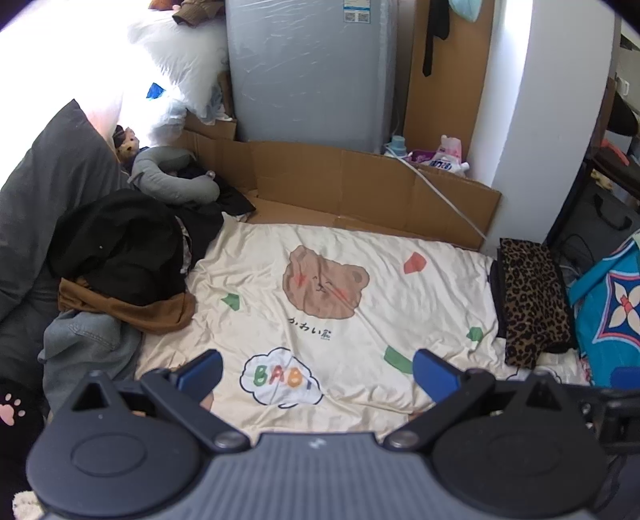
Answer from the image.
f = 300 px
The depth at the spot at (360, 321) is 622 mm.
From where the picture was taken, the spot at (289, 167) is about 844 mm away.
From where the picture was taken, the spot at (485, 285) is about 665 mm away.
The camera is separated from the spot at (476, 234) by 750 mm.
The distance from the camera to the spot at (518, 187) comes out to 611 mm.
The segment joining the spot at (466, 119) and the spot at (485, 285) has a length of 595 mm.
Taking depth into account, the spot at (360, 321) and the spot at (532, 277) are 449 mm apart.
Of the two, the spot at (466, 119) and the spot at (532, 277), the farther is the spot at (466, 119).
